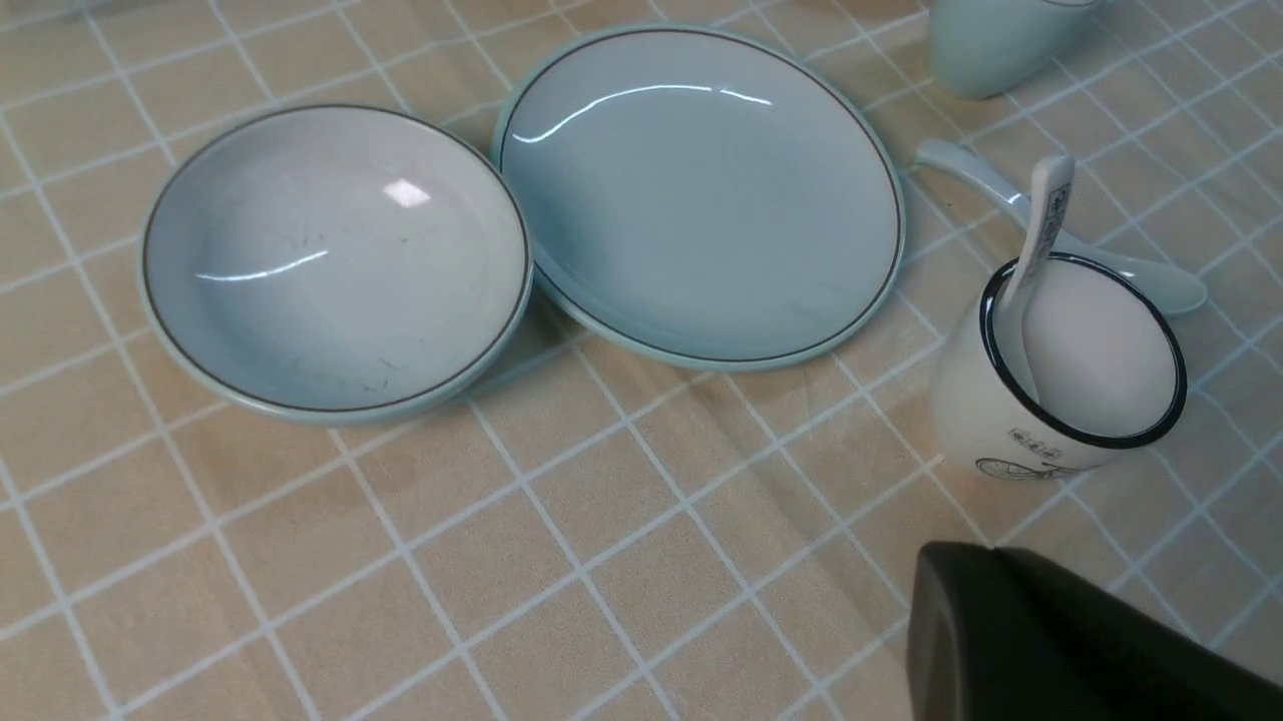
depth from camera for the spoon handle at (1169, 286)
17.3 in.
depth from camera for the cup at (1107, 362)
13.4 in.
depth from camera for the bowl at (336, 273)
13.9 in.
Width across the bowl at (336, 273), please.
5.0 in.
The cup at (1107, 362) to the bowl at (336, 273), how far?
11.6 in.
